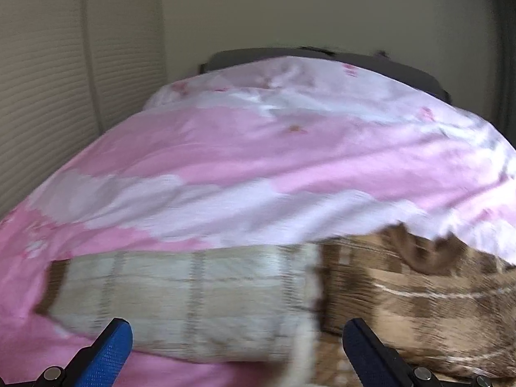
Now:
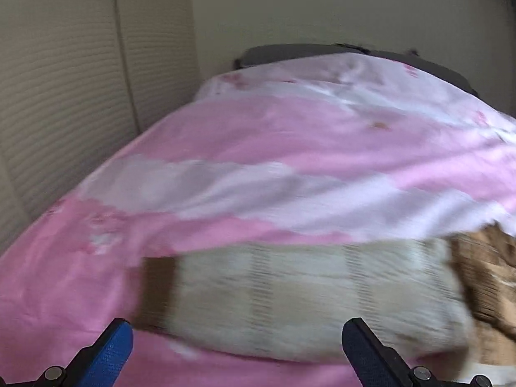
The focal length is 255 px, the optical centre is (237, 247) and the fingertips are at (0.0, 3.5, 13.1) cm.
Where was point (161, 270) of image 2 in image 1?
[57, 271]
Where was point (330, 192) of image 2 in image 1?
[201, 200]
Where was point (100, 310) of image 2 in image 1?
[24, 301]
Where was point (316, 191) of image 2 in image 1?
[189, 200]
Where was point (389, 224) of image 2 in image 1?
[253, 229]
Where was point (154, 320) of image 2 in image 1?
[45, 308]
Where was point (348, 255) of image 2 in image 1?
[194, 261]
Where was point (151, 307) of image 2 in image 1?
[47, 299]
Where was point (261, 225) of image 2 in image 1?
[137, 234]
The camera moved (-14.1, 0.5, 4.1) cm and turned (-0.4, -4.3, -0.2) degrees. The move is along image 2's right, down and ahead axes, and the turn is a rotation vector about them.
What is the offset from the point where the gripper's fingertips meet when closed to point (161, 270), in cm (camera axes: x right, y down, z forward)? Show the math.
In image 1: (57, 271)
Lens distortion: too large to triangulate
Depth by eye ~ 26.0 cm
Right of the camera ~ -8.0 cm
Down from the camera ~ 2.4 cm
Offset = (right, down, depth) - fingertips = (-8.0, 2.4, 26.0) - (0.0, 3.5, 13.1) = (-8.0, -1.1, 12.9) cm
Would closing now pinch that exact spot? no
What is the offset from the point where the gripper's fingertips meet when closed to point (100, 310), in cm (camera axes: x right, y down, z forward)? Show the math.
In image 1: (24, 301)
Lens distortion: too large to triangulate
Depth by eye ~ 26.3 cm
Right of the camera ~ -16.1 cm
Down from the camera ~ 7.4 cm
Offset = (right, down, depth) - fingertips = (-16.1, 7.4, 26.3) - (0.0, 3.5, 13.1) = (-16.1, 3.9, 13.2) cm
Would closing now pinch that exact spot? no
